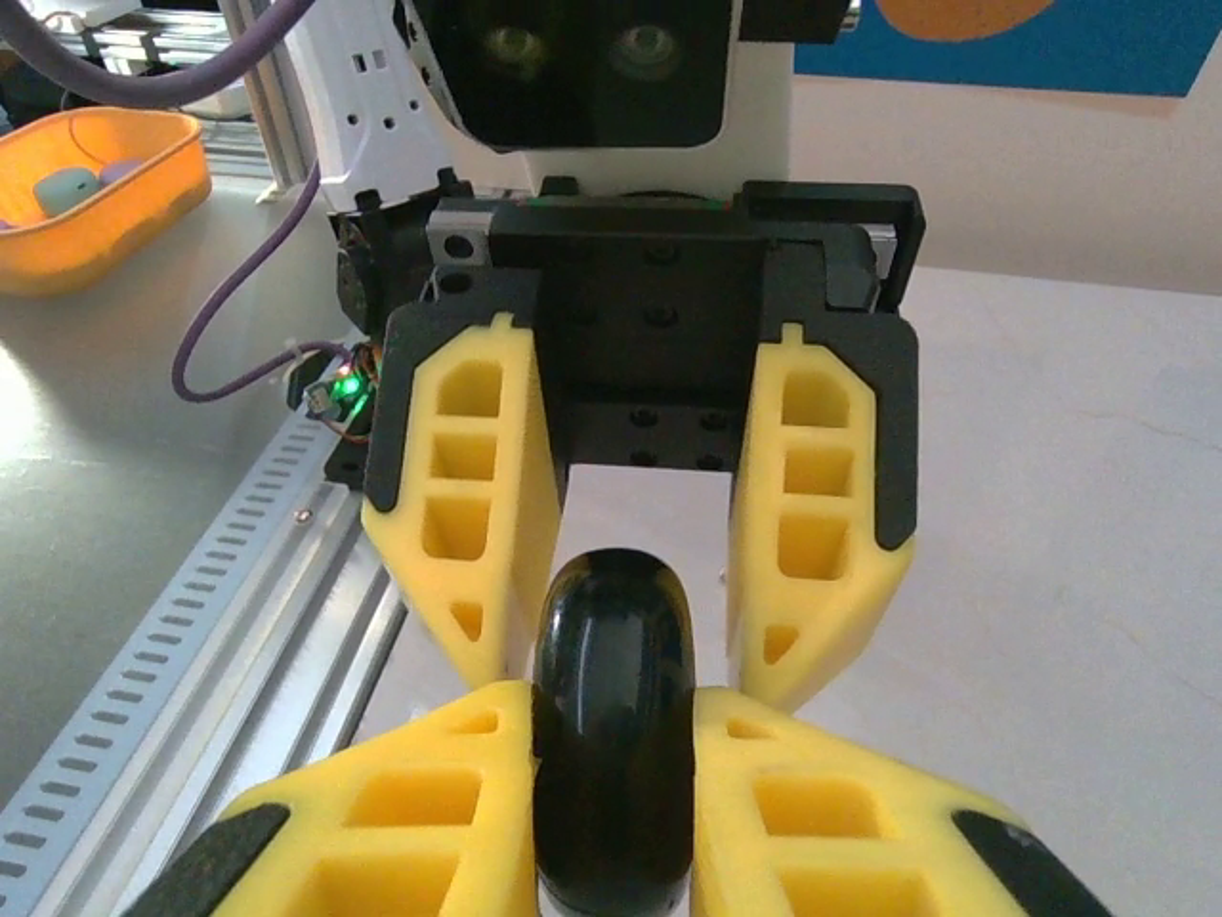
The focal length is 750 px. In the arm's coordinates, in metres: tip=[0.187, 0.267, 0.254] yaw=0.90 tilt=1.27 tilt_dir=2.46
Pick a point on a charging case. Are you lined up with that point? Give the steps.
Charging case: at (613, 726)
Where the gripper would land if lowered vertically: (618, 726)
Gap right in the picture ≈ -0.001 m
Gap up in the picture ≈ -0.006 m
Picture right, in the arm's axes = (cos(yaw), sin(yaw)) = (cos(0.90), sin(0.90)) = (0.622, 0.783)
Picture up, in the arm's axes = (-sin(yaw), cos(yaw)) = (-0.783, 0.622)
Move = gap right × picture right + gap up × picture up = -0.001 × (0.622, 0.783) + (-0.006) × (-0.783, 0.622) = (0.004, -0.005) m
Goal = tip + move = (0.187, 0.267) + (0.004, -0.005) = (0.191, 0.262) m
Length of the move = √(0.004² + (-0.005)²) = 0.006 m
Lined up (within 0.02 m)? 0.006 < 0.02, so yes
